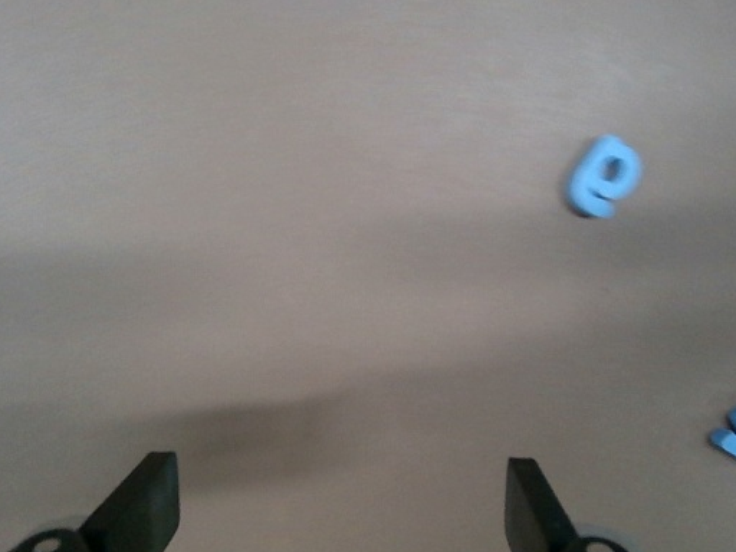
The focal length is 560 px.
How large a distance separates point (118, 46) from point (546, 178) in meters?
0.183

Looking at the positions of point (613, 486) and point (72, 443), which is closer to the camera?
point (72, 443)

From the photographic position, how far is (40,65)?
0.209m

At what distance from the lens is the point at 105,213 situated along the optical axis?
22.1 centimetres

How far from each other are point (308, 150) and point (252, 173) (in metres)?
0.025

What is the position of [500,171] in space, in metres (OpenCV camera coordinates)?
(0.058, -0.046, 0.242)

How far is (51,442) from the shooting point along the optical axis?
0.232m

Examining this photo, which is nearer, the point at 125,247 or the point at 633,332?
the point at 125,247

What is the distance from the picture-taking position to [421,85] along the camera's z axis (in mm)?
231

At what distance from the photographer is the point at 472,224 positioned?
0.244 meters

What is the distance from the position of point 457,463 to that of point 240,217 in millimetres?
150

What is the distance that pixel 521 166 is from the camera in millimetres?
243

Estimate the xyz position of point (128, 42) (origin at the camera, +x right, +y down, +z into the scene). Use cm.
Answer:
(-9.1, -8.9, 21.2)

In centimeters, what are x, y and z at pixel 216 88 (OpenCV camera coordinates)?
(-6.0, -7.4, 21.9)

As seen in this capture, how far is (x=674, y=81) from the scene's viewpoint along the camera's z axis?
24.7cm

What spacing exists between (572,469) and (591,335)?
68mm

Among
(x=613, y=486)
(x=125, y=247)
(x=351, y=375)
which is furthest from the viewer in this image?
(x=613, y=486)

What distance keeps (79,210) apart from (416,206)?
135mm

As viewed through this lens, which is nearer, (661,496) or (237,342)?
(237,342)

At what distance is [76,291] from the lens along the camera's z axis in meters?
0.224

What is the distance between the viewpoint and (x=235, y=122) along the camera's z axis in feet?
0.731

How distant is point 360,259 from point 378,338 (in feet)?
0.119

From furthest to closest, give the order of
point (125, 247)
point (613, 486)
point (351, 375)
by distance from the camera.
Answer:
1. point (613, 486)
2. point (351, 375)
3. point (125, 247)
